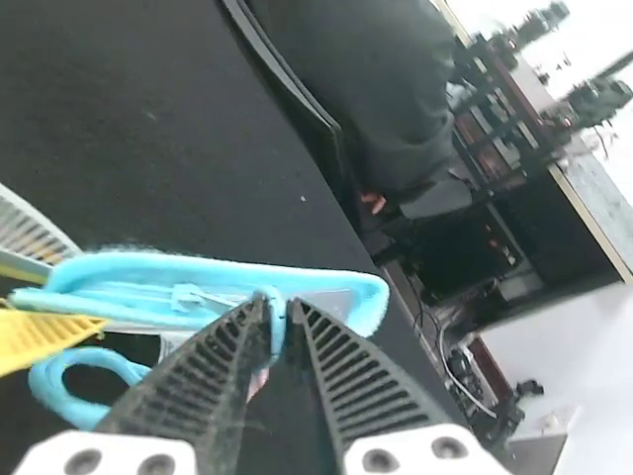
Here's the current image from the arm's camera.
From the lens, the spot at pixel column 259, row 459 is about 33.5 centimetres away.
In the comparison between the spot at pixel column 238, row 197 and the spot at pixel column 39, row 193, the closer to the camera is the spot at pixel column 39, row 193.
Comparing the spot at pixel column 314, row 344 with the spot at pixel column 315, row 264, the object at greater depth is the spot at pixel column 315, row 264.
